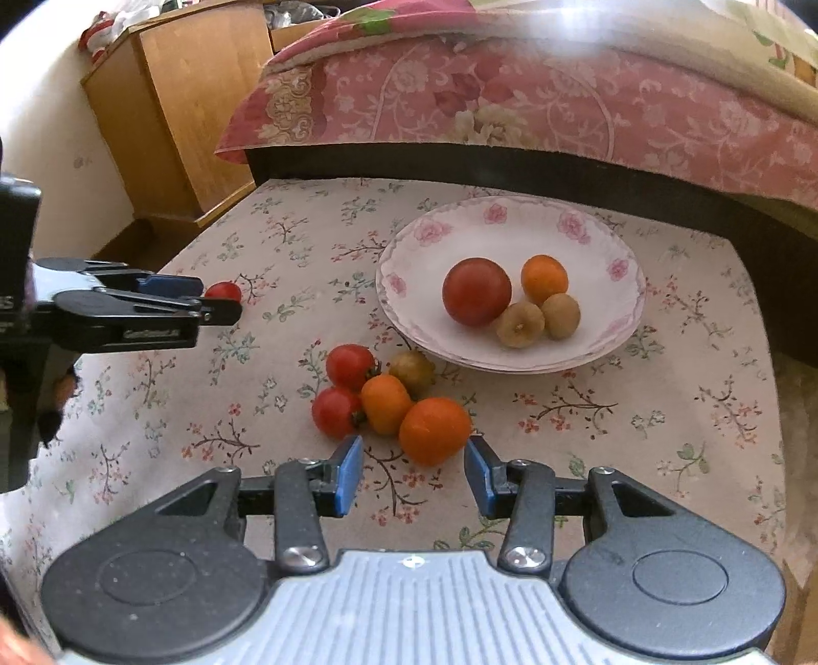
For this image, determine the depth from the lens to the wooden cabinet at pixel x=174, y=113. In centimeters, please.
57 centimeters.
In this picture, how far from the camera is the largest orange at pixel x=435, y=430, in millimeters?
177 millimeters.
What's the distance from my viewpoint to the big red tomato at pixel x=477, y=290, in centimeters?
22 centimeters.
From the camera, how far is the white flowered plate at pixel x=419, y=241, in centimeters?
29 centimeters.
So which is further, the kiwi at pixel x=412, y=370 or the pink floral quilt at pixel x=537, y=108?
The pink floral quilt.
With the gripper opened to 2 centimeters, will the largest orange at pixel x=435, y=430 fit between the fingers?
No.
